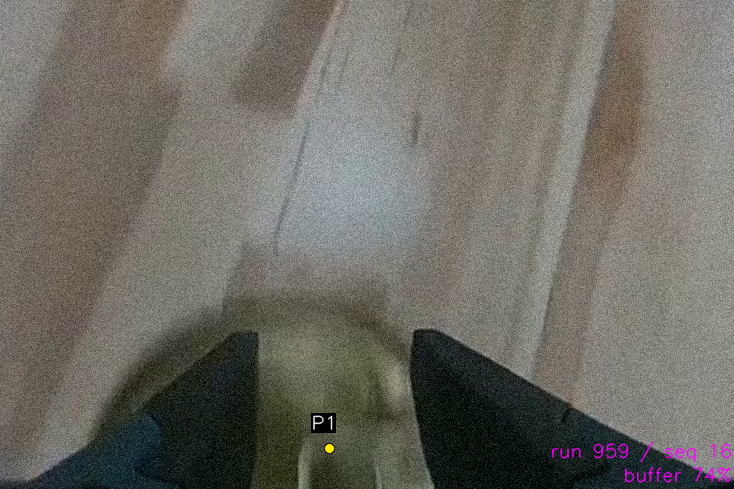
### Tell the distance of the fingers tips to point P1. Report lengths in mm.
58 millimetres

